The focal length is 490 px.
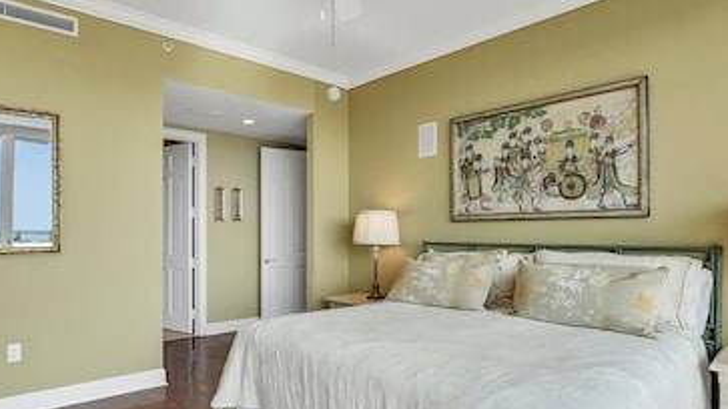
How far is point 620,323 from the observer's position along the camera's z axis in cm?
256

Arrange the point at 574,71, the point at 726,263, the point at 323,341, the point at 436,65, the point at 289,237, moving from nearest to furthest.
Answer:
the point at 323,341
the point at 726,263
the point at 574,71
the point at 436,65
the point at 289,237

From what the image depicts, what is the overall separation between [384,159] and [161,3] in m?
2.37

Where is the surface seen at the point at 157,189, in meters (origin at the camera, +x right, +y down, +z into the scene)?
(-1.62, -0.11, 3.66)

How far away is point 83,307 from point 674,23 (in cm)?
421

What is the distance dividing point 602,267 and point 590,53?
1488 millimetres

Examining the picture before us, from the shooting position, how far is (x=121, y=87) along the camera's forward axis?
11.5 feet

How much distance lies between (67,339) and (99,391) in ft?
1.47

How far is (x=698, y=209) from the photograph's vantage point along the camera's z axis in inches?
118

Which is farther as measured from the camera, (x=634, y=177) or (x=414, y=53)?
(x=414, y=53)

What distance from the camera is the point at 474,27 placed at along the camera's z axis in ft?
13.2

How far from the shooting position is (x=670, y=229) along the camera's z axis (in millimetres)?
3087

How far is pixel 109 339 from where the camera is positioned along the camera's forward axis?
11.0 ft

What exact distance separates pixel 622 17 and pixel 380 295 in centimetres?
280

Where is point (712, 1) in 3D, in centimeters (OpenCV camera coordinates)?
(194, -113, 301)

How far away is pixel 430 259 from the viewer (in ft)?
11.9

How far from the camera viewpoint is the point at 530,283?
3.01 meters

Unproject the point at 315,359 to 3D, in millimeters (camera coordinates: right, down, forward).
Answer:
(-234, 728, 2216)

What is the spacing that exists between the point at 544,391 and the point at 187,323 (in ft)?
15.2

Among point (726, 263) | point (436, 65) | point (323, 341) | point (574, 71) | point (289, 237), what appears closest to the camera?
point (323, 341)

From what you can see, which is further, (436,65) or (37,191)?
(436,65)

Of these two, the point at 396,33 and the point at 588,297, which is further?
the point at 396,33

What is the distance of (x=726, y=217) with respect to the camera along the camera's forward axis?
2905 millimetres
